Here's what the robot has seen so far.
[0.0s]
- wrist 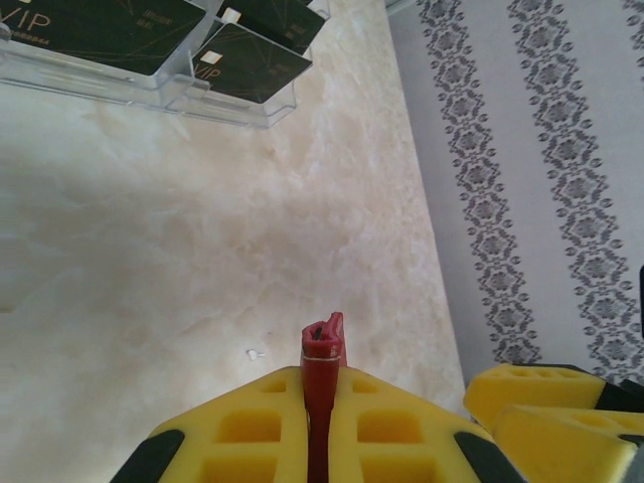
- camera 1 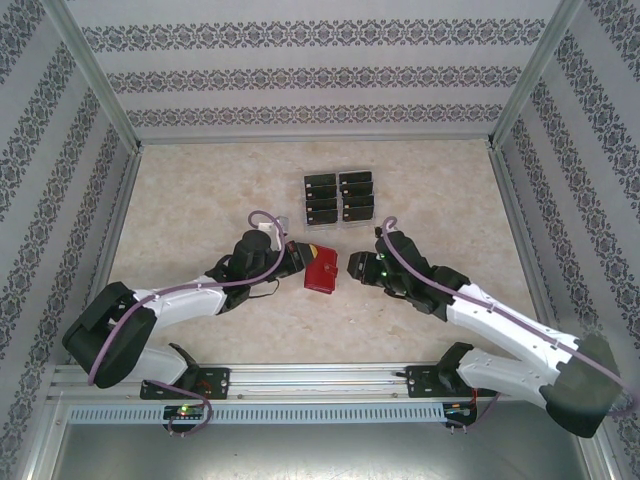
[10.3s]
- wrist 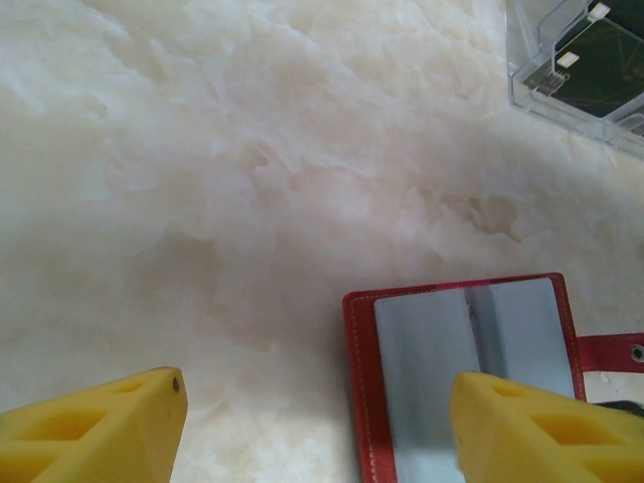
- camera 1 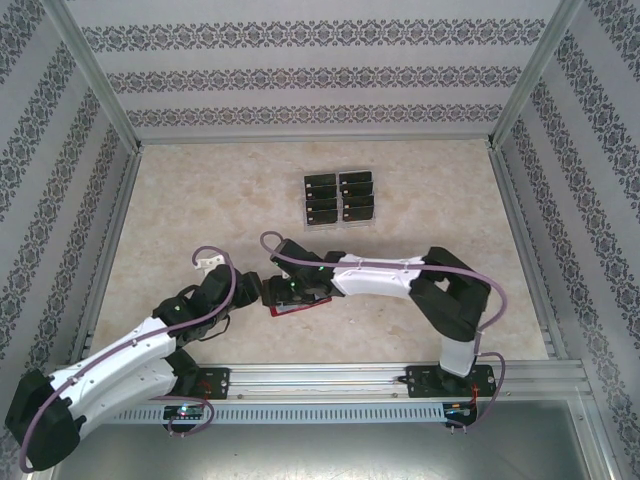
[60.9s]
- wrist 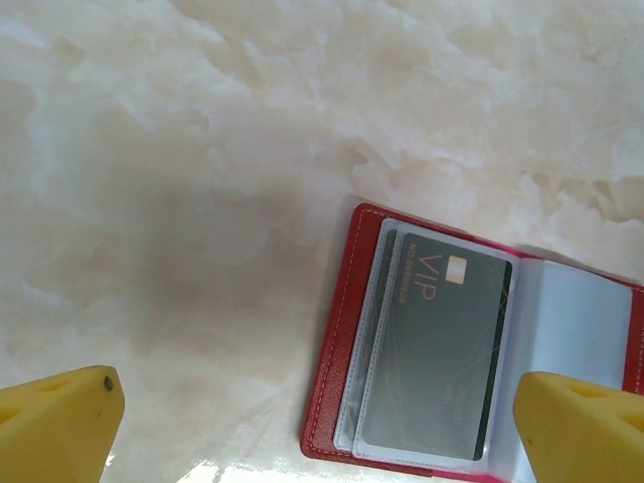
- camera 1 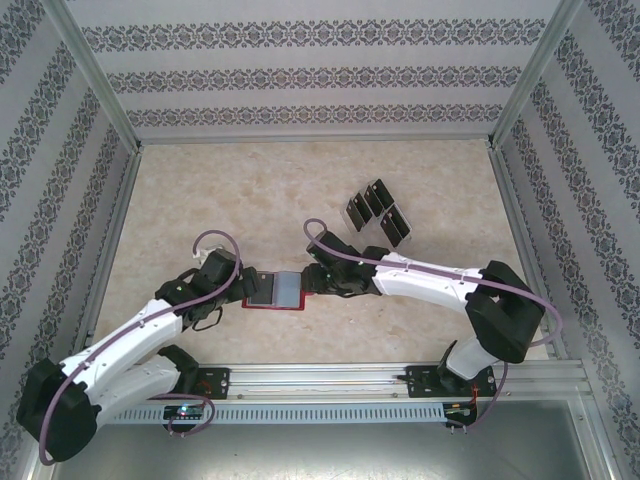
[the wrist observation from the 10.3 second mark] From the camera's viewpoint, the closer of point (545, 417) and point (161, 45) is point (545, 417).
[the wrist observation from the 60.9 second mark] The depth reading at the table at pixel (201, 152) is 16.1 centimetres.
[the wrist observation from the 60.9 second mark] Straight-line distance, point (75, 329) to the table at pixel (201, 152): 8.3 centimetres.
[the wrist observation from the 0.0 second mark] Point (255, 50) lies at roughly 24.1 centimetres from the camera.
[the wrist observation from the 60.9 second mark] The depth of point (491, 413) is 16.6 centimetres.
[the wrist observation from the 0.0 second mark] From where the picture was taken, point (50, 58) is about 18.2 centimetres away.
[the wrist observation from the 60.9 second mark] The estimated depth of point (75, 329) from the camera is 14.6 centimetres.
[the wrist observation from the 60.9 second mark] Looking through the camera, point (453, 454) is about 16.1 centimetres away.
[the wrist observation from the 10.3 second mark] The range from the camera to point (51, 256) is 14.3 centimetres.
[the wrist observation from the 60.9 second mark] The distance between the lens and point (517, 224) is 18.9 centimetres.
